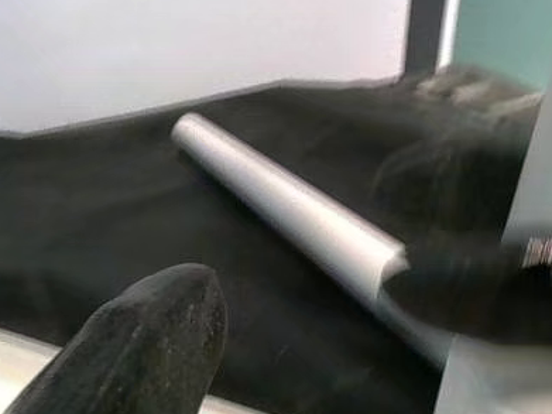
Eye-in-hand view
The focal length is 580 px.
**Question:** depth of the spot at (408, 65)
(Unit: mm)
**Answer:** 776

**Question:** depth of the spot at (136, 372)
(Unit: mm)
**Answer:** 69

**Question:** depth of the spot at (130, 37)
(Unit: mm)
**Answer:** 606

